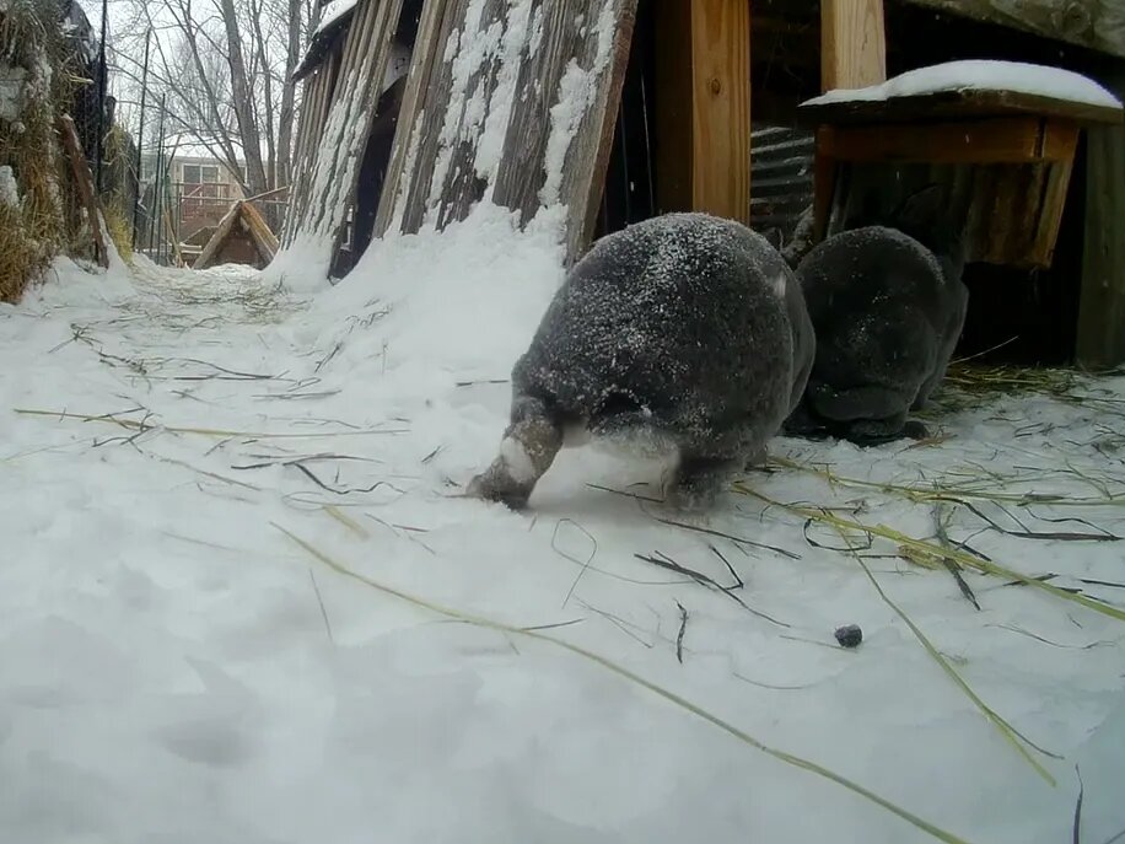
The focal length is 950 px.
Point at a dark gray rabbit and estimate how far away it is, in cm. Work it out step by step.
Location: (660, 358)
Edges: (468, 490), (795, 275)
Apparent size = √((795 - 468)² + (490 - 275)²) = 391 px
Real size ≈ 28.9 cm
Distance from the camera = focal length × real size / apparent size = 950 × 28.9 / 391 = 70.2 cm
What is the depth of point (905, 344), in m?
0.981
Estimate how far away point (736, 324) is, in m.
0.699
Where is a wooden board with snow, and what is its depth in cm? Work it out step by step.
Location: (972, 95)
Edges: (798, 107), (1109, 91)
Apparent size = √((1109 - 798)² + (107 - 91)²) = 311 px
Real size ≈ 32.9 cm
Distance from the camera = focal length × real size / apparent size = 950 × 32.9 / 311 = 100.5 cm
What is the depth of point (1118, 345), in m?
1.429
